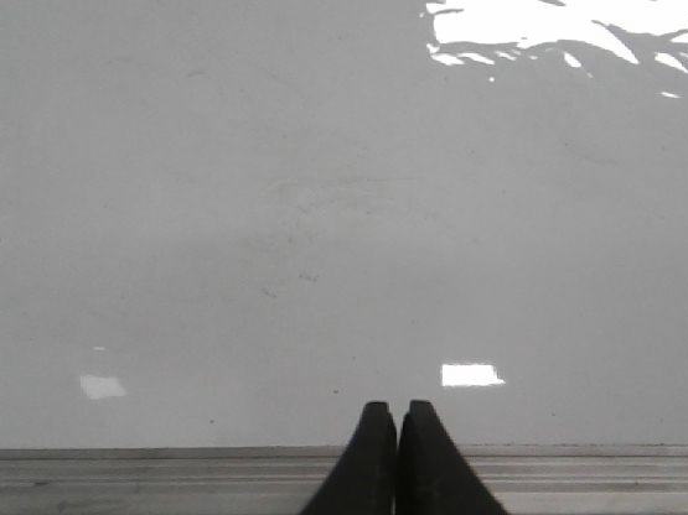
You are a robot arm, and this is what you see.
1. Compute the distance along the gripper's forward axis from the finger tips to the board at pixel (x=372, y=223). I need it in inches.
The forward offset of the board at pixel (x=372, y=223) from the gripper's fingertips along the gripper's pointing direction is 3.1 inches.
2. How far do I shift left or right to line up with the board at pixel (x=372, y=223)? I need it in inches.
The side-to-side move that centers the gripper on the board at pixel (x=372, y=223) is 0.2 inches to the left.
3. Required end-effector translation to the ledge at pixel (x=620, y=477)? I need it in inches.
Your fingertips get to the ledge at pixel (x=620, y=477) if you move the hand 2.5 inches to the right, 1.6 inches down and 1.6 inches forward.
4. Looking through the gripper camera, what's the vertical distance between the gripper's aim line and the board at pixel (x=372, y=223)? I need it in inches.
Viewed through the wrist-mounted camera, the board at pixel (x=372, y=223) is displaced vertically from the gripper's boresight by 0.9 inches up.
